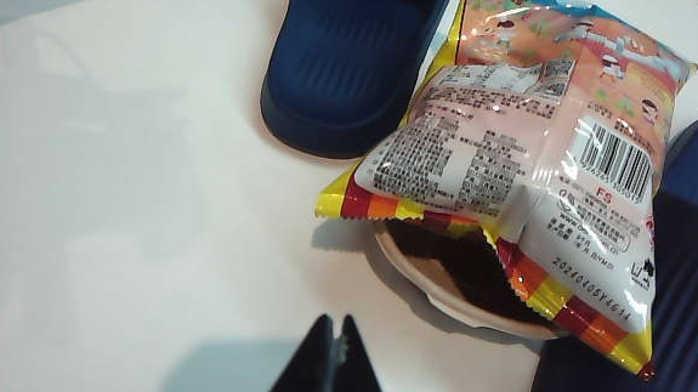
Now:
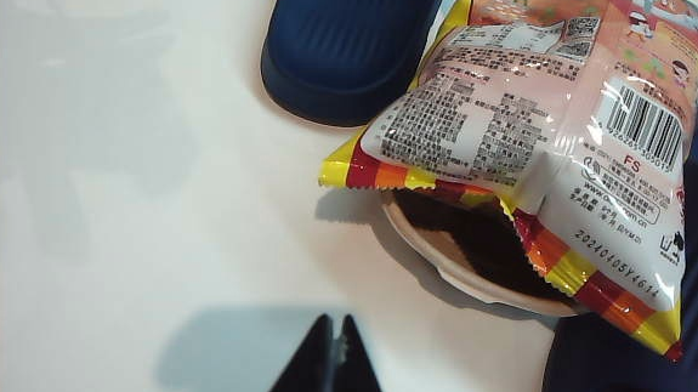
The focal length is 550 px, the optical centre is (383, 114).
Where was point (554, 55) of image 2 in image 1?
[532, 95]
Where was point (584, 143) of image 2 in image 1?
[559, 177]
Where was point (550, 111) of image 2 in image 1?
[528, 147]
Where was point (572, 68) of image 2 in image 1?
[548, 107]
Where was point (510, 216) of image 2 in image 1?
[493, 245]
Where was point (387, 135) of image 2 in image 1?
[379, 169]
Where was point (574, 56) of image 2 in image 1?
[551, 96]
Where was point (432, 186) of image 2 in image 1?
[421, 216]
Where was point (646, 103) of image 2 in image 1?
[617, 140]
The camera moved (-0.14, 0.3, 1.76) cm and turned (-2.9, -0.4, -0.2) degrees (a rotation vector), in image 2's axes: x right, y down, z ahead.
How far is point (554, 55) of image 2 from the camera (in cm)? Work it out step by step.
In image 1: (532, 95)
Lens distortion: small
With the camera's turn undone = (532, 95) rotated by (2.9, 0.4, 0.2) degrees = (537, 68)
Parallax in x = 537 − 554 = -17 px
Pixels from centre = 537 − 383 = 154 px
Depth = (focal length × move right − pixels from centre × move ahead) / parallax = (550 × (-0.14) − 154 × 1.76) / (-17) = (-77 − 271.04) / (-17) = -348.04 / (-17) = 20.5 cm
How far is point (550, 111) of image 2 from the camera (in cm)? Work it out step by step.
In image 1: (528, 147)
Lens distortion: small
With the camera's turn undone = (528, 147) rotated by (2.9, 0.4, 0.2) degrees = (532, 120)
Parallax in x = 532 − 550 = -18 px
Pixels from centre = 532 − 383 = 149 px
Depth = (focal length × move right − pixels from centre × move ahead) / parallax = (550 × (-0.14) − 149 × 1.76) / (-18) = (-77 − 262.24) / (-18) = -339.24 / (-18) = 18.8 cm
